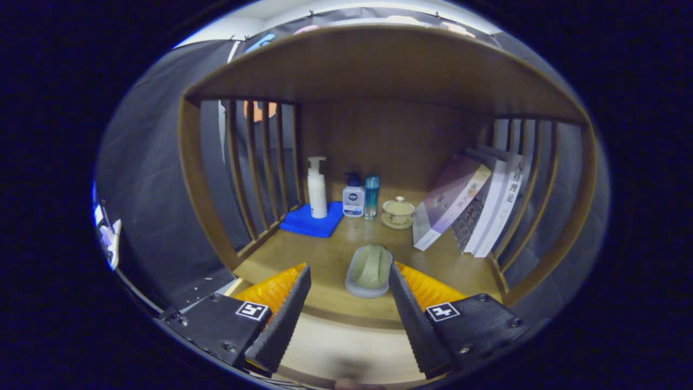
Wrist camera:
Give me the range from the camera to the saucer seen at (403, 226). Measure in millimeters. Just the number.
417
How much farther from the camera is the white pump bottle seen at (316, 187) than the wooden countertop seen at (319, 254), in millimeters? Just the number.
90
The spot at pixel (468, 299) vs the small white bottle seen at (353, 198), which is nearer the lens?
spot at pixel (468, 299)
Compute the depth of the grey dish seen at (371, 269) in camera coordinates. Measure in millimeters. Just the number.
242
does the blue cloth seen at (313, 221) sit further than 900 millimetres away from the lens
Nope.
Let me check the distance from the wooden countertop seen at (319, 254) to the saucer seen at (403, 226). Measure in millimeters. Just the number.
217
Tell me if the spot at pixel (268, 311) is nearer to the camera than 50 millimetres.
Nope.
